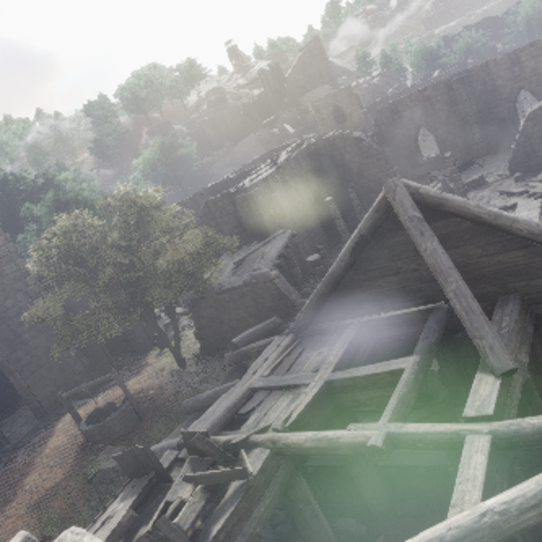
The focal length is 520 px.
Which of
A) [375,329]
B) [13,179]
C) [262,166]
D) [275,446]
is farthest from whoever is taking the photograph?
[13,179]

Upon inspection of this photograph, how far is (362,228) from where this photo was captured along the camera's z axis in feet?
39.4

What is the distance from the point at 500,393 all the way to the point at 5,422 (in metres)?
24.1

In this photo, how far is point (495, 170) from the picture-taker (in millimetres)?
35194

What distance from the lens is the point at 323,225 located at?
3815 centimetres

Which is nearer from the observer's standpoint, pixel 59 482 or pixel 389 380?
pixel 389 380

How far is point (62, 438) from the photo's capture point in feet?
64.7

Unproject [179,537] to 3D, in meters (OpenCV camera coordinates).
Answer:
(-1.29, 3.91, 7.92)

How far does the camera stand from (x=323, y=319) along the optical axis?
14.1 meters

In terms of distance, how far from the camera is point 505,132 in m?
39.9

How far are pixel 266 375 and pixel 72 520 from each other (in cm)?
684

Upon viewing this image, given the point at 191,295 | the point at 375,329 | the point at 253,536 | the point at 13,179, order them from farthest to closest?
the point at 13,179, the point at 191,295, the point at 375,329, the point at 253,536

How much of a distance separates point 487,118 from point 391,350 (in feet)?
110

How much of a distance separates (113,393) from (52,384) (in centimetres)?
460

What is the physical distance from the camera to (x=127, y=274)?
1856 centimetres

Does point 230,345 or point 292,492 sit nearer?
point 292,492

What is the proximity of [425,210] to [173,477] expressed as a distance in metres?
7.63

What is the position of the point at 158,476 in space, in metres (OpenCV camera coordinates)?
(-2.13, 3.99, 10.54)

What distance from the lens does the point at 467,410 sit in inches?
324

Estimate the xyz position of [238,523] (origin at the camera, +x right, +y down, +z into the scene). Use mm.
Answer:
(-484, 4114, 8719)

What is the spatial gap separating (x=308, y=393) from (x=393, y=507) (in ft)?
12.7

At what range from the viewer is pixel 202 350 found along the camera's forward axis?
75.1 feet

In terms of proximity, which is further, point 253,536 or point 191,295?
point 191,295
